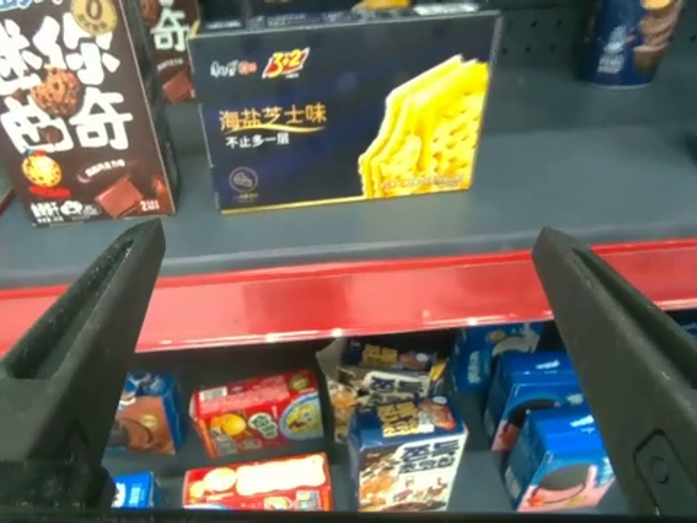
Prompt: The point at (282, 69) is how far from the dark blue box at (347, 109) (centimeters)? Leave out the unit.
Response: 4.3

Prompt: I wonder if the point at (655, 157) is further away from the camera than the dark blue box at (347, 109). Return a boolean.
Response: true

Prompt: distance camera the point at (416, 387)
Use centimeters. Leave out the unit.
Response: 55.0

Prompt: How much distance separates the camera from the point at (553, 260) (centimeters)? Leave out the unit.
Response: 11.9

